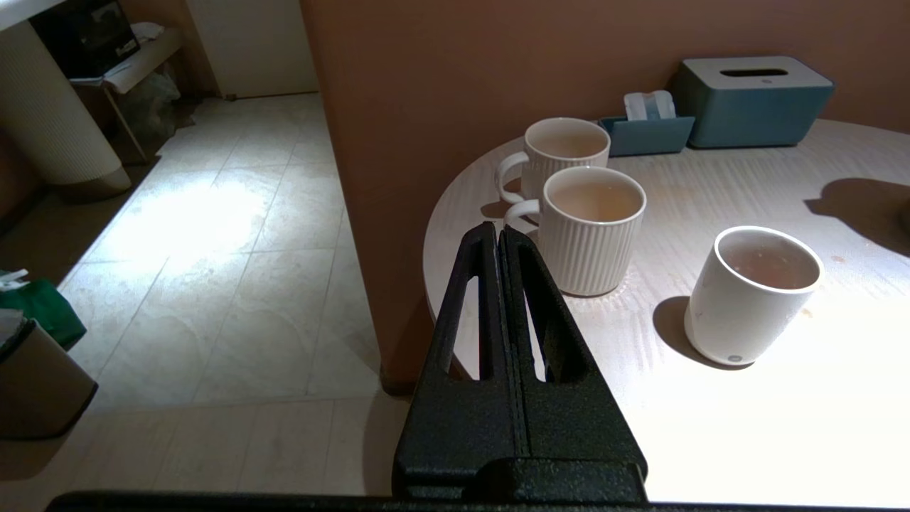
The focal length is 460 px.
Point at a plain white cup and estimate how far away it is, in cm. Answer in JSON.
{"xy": [763, 271], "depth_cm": 38.1}
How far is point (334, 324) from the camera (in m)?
1.319
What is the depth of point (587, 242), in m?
0.402
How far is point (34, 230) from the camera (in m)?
1.638
